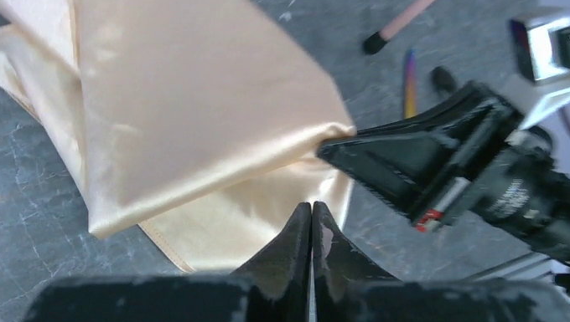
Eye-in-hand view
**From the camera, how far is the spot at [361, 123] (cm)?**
41.7 cm

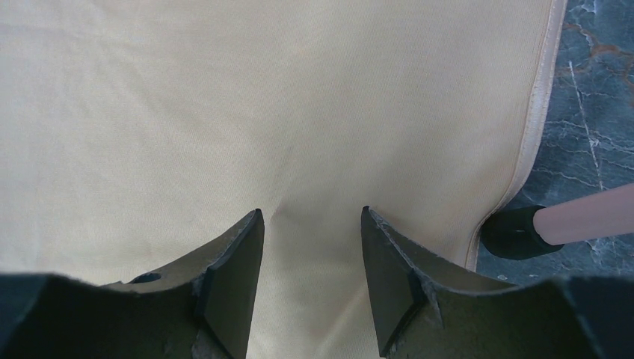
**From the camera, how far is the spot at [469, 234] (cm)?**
14.5 cm

